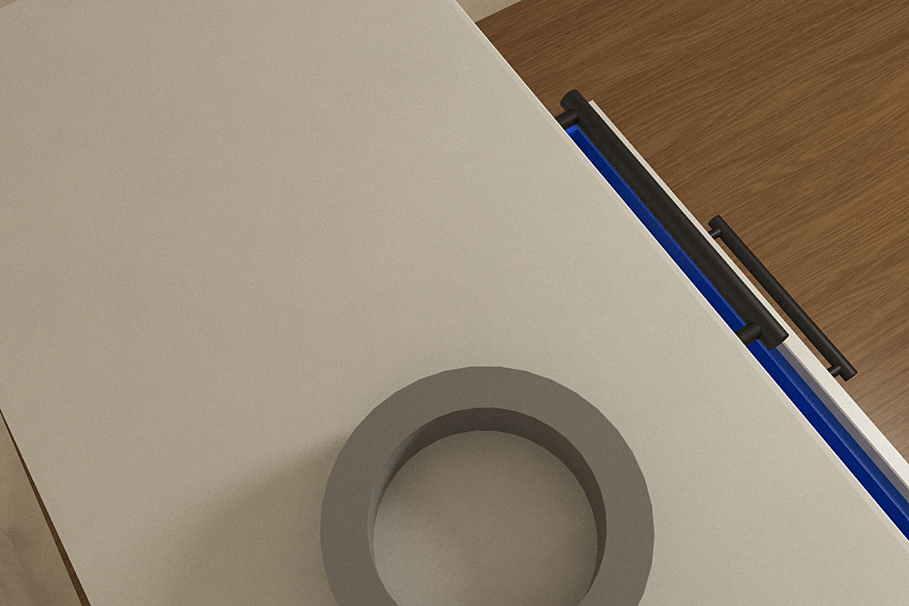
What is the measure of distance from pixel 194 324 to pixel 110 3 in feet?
0.548

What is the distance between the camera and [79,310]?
1.225 feet

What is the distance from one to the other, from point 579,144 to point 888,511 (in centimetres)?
34.8

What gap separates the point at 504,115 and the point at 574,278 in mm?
81

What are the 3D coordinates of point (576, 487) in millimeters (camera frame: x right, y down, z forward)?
(42, 64, 342)

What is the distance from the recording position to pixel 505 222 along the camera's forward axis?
0.389 meters

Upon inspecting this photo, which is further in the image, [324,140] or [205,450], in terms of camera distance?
[324,140]

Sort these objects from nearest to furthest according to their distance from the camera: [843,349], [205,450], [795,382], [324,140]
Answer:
[205,450], [324,140], [795,382], [843,349]

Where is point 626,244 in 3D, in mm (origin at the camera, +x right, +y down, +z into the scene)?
(67, -23, 384)

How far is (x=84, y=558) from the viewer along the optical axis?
33.3cm

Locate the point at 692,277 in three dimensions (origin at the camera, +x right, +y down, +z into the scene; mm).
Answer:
(175, -19, 728)

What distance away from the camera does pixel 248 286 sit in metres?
0.377

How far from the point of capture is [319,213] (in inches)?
15.42

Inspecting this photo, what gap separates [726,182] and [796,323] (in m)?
0.257

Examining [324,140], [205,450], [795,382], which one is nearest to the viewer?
[205,450]

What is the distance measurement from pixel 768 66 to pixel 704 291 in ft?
1.277

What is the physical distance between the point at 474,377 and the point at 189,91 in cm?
18.6

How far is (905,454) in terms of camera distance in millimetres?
823

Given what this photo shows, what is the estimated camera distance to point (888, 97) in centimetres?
98.5

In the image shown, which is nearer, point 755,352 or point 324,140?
point 324,140

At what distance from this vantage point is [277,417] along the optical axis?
35.4 cm

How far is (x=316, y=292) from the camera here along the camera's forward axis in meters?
0.376
